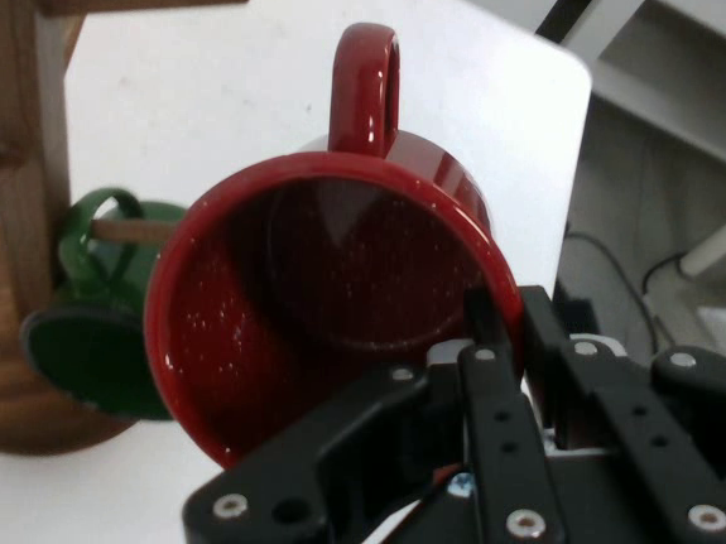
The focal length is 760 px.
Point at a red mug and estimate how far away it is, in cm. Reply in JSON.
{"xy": [322, 265], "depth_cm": 24.8}
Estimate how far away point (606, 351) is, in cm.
15.3
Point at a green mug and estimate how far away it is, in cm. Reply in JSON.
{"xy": [83, 342], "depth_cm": 34.1}
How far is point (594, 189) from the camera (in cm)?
149.3
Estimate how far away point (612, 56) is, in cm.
134.6
